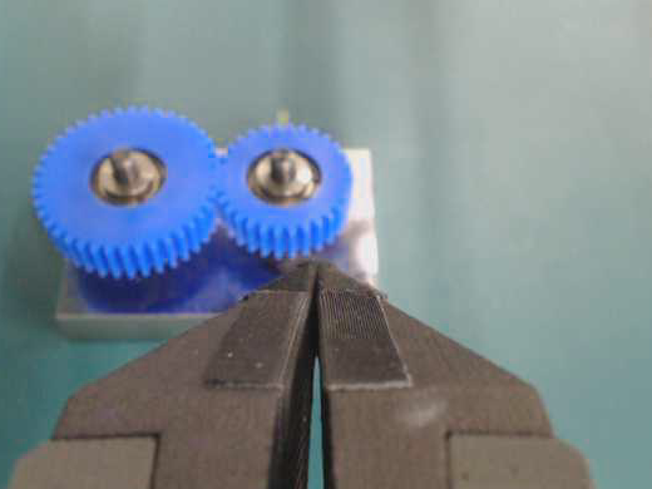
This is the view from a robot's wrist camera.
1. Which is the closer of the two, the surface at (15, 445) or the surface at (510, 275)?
the surface at (15, 445)
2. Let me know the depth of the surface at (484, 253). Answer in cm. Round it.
around 42 cm
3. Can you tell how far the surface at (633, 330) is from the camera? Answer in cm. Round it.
around 40 cm
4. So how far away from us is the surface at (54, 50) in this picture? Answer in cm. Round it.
around 50 cm
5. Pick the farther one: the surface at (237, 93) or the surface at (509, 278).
the surface at (237, 93)
